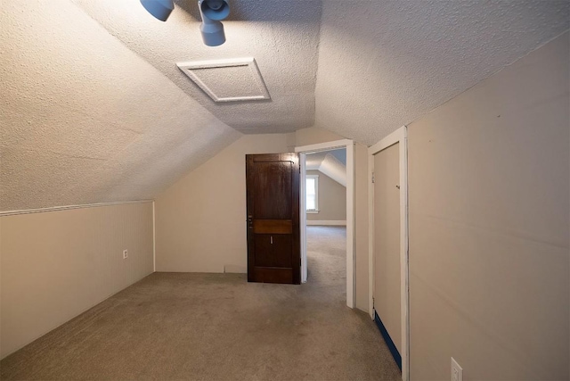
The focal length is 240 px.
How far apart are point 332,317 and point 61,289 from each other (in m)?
2.69

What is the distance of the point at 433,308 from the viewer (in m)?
1.33

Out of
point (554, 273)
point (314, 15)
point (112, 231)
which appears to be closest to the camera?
point (554, 273)

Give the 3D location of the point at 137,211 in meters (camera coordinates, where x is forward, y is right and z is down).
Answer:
(3.50, -2.15, 0.31)

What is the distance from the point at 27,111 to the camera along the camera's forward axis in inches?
51.5

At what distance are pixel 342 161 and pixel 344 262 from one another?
2.73 m

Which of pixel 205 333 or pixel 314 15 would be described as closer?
pixel 314 15

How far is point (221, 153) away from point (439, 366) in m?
3.45

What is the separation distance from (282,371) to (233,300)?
4.20 feet

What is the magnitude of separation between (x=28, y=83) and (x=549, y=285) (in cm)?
222

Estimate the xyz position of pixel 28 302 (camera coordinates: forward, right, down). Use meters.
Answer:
(2.03, -2.18, 0.95)

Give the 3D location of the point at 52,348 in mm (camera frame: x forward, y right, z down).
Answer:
(1965, -1905, 1290)

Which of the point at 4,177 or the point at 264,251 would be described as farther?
the point at 264,251

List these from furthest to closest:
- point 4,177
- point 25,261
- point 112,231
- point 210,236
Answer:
point 210,236 > point 112,231 > point 25,261 > point 4,177

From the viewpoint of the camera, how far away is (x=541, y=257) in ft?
2.31

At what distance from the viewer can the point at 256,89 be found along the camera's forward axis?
1.92 m

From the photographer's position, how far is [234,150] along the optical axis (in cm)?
375

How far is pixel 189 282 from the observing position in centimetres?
344

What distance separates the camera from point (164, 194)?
387 centimetres

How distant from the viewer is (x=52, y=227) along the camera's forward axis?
2.26 metres

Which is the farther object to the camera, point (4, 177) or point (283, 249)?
point (283, 249)

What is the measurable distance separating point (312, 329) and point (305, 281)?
1.18m

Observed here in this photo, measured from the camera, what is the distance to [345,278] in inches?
140
